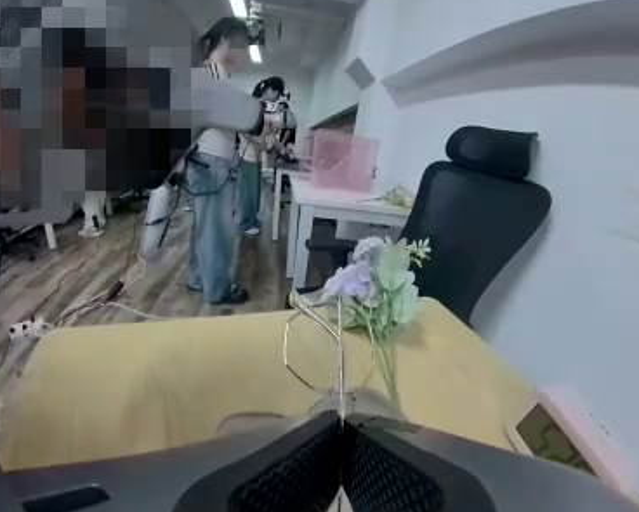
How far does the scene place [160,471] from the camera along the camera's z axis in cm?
5.3

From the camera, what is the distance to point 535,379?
0.56 meters

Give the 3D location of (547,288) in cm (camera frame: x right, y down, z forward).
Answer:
(63.9, 8.0, 57.4)

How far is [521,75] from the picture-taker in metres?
0.66

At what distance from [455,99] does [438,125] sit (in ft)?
0.53

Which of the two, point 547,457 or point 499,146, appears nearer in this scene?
point 547,457

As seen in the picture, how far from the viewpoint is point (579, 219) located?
0.49m

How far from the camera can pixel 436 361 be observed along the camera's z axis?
30.1cm

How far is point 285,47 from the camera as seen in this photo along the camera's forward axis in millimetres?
4502

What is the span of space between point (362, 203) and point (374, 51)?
1.23 meters

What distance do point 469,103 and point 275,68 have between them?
17.396 feet

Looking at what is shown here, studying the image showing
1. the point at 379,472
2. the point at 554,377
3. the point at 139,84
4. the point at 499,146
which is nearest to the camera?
the point at 379,472

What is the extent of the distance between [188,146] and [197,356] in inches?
8.17

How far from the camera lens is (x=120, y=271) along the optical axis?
168.9cm

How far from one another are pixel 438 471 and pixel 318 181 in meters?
1.34

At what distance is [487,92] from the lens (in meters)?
0.84

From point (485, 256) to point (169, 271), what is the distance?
194.0cm

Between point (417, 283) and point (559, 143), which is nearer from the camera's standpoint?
point (559, 143)

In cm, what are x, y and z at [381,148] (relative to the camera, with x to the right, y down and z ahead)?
(41.9, -76.1, 174.9)

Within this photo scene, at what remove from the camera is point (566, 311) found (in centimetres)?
50.5

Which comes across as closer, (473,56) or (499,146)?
(499,146)

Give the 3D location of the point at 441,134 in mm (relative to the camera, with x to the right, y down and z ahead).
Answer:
(580, -604, 1143)

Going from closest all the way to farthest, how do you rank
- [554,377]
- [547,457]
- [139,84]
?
[139,84], [547,457], [554,377]
